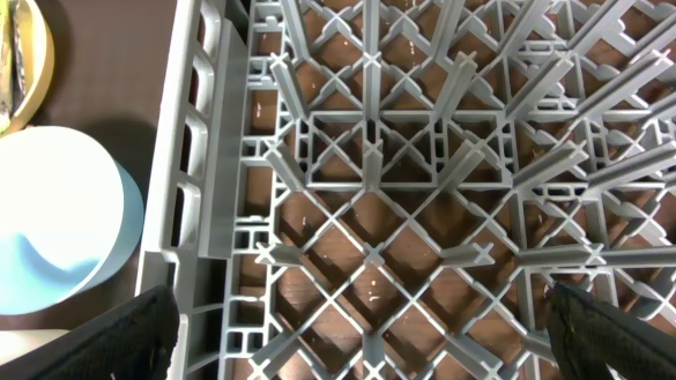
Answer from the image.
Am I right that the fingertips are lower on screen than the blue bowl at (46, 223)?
Yes.
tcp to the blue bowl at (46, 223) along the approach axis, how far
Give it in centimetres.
Approx. 16.5 centimetres.
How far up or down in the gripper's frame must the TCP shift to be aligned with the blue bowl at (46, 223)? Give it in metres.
Down 0.074 metres.
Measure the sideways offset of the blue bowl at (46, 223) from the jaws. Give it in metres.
Left 0.231 metres.
